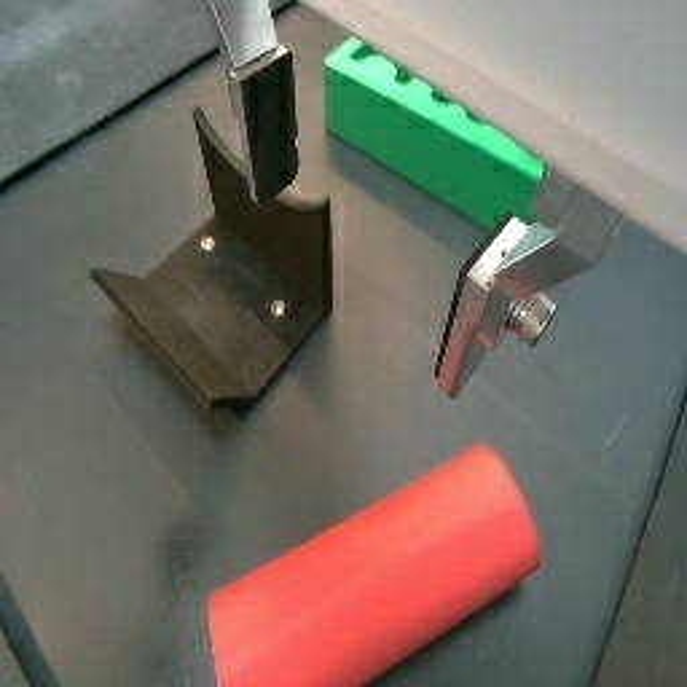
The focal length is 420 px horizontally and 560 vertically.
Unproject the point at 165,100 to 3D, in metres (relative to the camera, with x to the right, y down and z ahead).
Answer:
(-0.177, -0.189, 0.432)

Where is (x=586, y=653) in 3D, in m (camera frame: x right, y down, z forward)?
(0.123, 0.114, 0.203)

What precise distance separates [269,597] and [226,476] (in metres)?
0.08

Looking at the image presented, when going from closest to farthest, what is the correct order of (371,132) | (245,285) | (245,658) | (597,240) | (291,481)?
(597,240) < (245,658) < (291,481) < (245,285) < (371,132)

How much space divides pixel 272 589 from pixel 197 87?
403mm

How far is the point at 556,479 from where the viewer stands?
24.3cm

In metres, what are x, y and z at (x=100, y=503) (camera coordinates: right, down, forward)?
(-0.136, 0.070, 0.240)

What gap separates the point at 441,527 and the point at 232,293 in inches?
7.38

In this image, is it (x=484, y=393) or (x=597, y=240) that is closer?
(x=597, y=240)

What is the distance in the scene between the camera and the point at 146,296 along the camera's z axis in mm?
286

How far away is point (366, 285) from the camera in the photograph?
1.027 ft

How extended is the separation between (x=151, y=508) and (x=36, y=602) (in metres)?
0.06

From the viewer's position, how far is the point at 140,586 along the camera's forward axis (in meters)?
0.22

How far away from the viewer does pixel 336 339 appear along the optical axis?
29.1 centimetres

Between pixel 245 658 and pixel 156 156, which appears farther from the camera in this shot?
pixel 156 156

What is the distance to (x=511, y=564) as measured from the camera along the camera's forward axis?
195mm

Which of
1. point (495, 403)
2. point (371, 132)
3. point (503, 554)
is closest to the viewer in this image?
point (503, 554)

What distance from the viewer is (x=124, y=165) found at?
384 millimetres

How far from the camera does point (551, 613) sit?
0.21 metres

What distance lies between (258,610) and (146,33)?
44.1 centimetres

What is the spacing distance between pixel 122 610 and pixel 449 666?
16.7cm

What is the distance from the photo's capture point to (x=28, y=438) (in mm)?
260

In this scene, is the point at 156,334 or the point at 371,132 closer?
the point at 156,334
